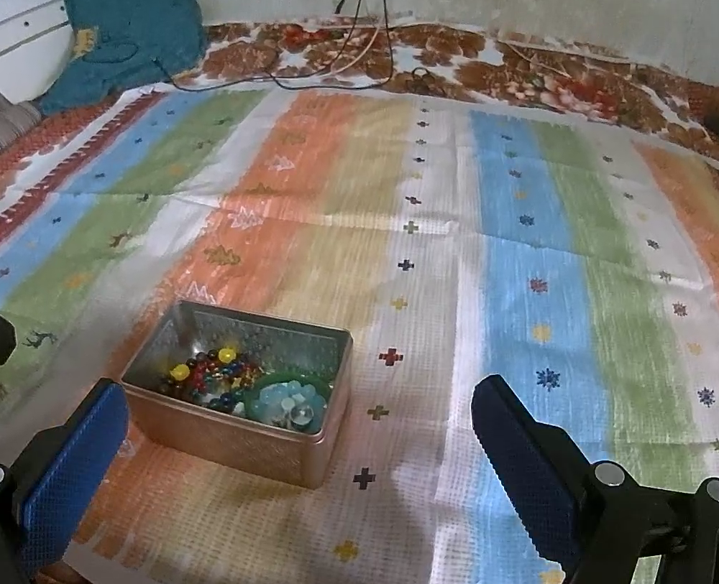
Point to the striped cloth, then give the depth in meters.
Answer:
(525, 263), 0.452 meters

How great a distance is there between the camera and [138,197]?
52.4 centimetres

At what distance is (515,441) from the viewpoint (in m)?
0.094

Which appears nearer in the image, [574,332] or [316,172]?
[574,332]

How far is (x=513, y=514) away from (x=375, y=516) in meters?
0.095

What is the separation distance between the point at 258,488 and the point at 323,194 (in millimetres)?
369

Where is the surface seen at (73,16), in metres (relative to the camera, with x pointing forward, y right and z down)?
(0.889, -0.803, -0.795)

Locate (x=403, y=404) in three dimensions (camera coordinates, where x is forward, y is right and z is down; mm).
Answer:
(331, 35, 86)

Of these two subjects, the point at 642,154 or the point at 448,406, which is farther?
the point at 642,154

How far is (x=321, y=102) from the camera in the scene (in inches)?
29.02

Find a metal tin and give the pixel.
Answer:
(334,364)

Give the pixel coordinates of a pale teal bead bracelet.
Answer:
(291,400)

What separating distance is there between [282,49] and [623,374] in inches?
38.22

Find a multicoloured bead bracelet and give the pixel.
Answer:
[212,368]

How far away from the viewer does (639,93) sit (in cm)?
80.1

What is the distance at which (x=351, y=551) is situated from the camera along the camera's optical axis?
0.241m

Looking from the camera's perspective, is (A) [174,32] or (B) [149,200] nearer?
(B) [149,200]

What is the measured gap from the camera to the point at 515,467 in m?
0.092

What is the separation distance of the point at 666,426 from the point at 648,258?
9.51 inches

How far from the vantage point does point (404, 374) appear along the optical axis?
13.95 inches

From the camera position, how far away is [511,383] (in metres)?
0.350
